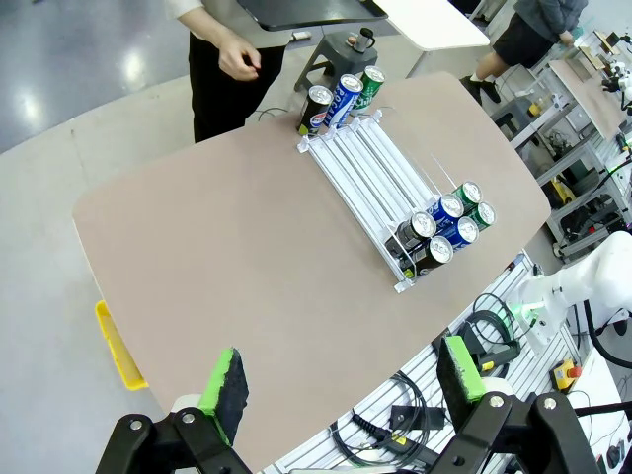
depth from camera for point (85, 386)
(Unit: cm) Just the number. 112.8
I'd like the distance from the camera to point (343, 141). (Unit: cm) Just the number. 79.5
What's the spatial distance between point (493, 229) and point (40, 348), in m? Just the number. 1.670
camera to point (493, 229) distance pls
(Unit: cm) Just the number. 85.6
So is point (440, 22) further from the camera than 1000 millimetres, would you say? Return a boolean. True
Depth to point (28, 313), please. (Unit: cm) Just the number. 113.6
